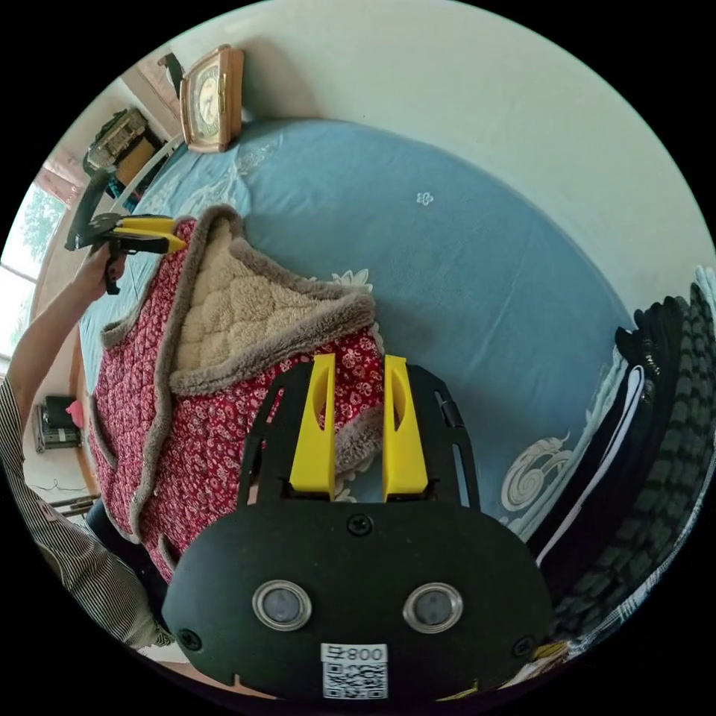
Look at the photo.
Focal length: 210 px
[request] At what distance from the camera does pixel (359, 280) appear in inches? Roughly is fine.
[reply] The range from the camera to pixel (359, 280) is 8 in.
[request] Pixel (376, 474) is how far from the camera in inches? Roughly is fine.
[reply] Measured from the camera, pixel (376, 474) is 7 in away.
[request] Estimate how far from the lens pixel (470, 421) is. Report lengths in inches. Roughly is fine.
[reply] The camera's distance to pixel (470, 421) comes out to 6 in.
